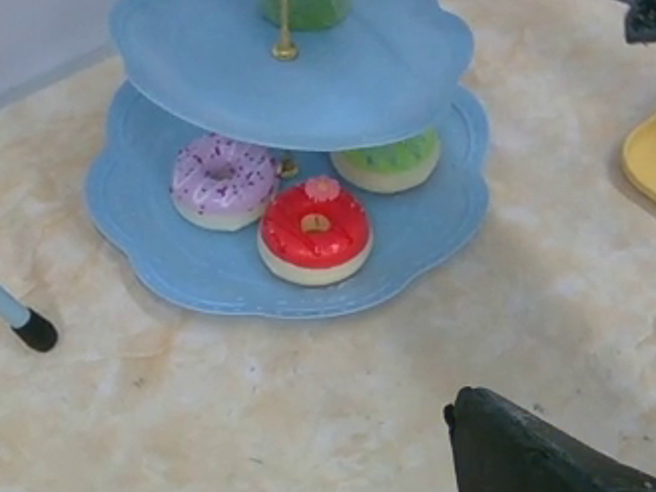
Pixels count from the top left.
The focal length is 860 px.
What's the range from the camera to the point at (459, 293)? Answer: ~53.2 centimeters
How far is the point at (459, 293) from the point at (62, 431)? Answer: ~24.8 centimeters
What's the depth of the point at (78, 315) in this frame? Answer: ~51.7 centimeters
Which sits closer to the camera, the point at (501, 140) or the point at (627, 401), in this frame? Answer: the point at (627, 401)
